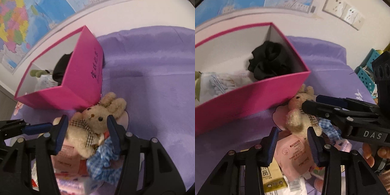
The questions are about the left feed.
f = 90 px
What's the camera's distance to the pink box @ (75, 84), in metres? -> 0.124 metres
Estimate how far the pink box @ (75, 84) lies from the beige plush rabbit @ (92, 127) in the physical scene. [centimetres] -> 6.7 centimetres
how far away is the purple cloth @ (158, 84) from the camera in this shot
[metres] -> 0.146 metres
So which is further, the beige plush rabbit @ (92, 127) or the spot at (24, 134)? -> the spot at (24, 134)
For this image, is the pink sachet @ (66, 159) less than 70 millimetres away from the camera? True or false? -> false
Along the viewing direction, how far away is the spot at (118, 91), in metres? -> 0.178 metres
